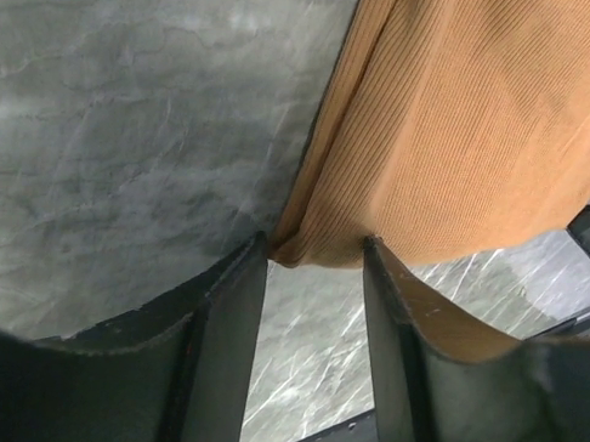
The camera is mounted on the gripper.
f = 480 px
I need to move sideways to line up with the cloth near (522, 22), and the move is 6 centimeters right.
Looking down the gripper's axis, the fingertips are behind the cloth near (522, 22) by 5 centimeters.
